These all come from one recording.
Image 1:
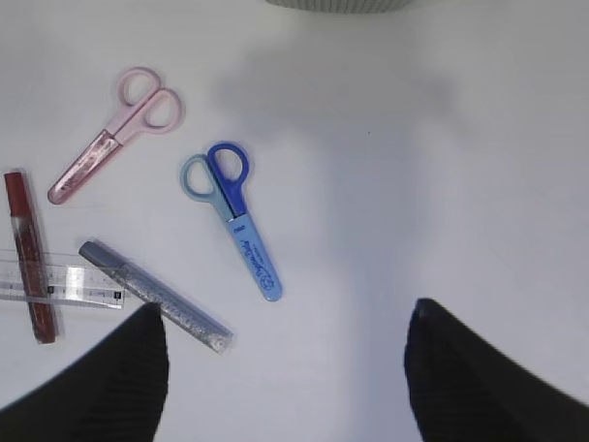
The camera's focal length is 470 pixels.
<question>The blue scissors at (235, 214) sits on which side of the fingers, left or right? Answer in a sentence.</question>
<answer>The blue scissors at (235, 214) is positioned to the gripper's left.</answer>
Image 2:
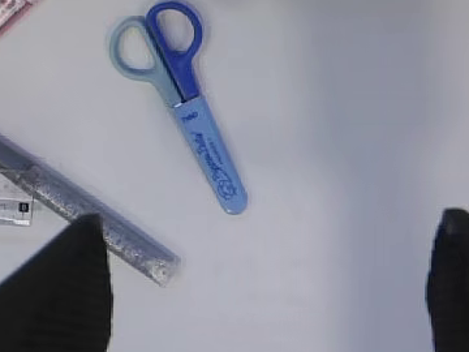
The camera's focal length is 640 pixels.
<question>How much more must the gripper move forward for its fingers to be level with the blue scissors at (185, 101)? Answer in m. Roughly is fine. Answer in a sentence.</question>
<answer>Depth-wise, along the approach, the blue scissors at (185, 101) lies in front of the fingers by 0.22 m.</answer>
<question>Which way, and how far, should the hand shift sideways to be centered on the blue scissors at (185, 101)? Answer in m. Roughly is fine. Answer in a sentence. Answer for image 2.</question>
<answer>The lateral shift required before the jaws line up with the blue scissors at (185, 101) is 0.04 m left.</answer>
